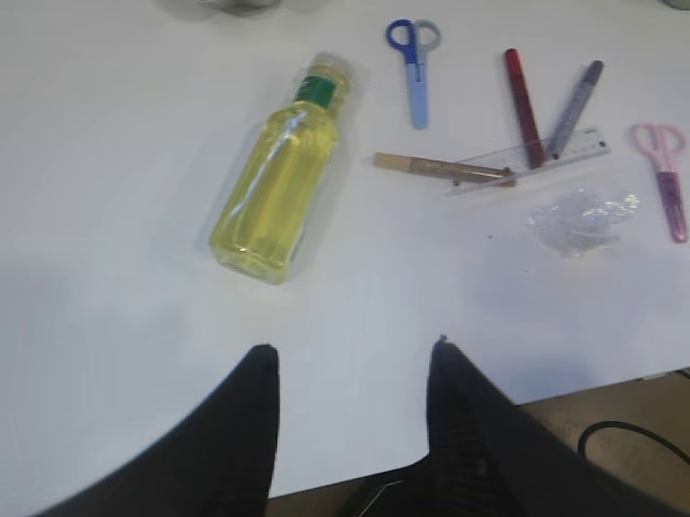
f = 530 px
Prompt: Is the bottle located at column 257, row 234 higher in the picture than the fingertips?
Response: Yes.

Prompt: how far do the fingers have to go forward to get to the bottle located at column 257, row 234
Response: Approx. 0.258m.

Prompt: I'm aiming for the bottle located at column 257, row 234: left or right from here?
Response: Left, as far as I can tell.

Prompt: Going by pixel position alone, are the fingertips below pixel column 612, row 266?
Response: Yes.

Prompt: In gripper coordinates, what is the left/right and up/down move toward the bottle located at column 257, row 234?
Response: Shift 0.068m left and 0.060m down.

